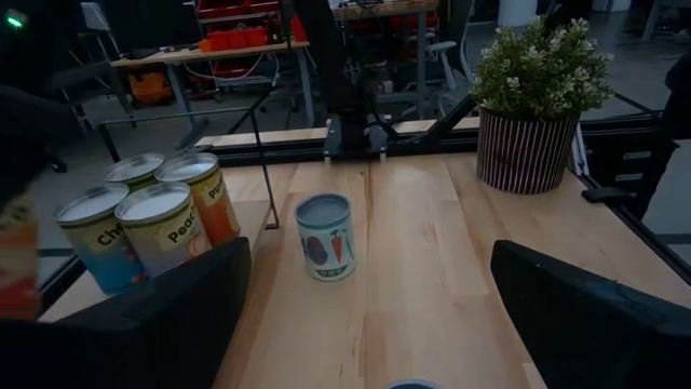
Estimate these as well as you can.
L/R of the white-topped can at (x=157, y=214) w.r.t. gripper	Left.
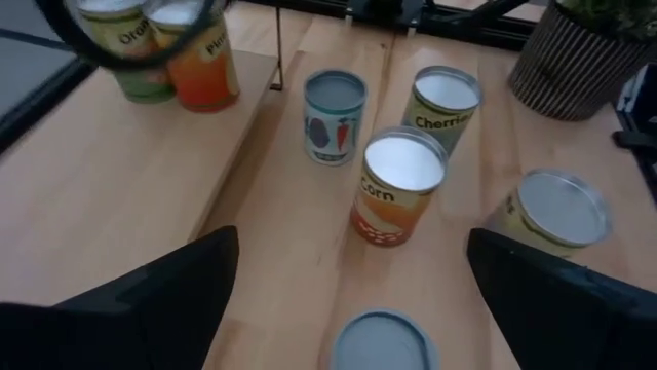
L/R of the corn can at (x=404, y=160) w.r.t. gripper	Right.
